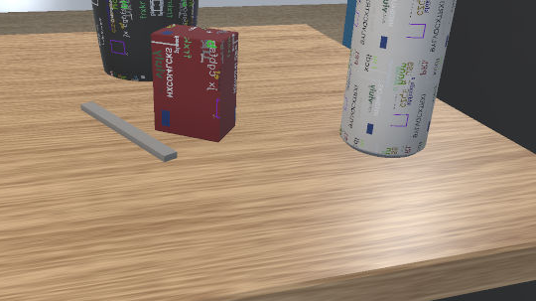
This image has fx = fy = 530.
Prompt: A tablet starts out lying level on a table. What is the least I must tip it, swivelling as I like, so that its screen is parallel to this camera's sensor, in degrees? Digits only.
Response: 64

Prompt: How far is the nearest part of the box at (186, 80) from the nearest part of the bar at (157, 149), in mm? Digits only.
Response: 14

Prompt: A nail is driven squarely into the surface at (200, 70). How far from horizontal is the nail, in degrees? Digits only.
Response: 0

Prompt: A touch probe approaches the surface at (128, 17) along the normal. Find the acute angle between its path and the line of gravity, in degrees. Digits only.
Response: 86

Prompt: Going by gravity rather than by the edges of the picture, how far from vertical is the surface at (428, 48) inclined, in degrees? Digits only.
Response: 0

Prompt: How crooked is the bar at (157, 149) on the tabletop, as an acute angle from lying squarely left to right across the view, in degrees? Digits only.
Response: 46

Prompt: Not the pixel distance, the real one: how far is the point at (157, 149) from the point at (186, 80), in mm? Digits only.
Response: 56

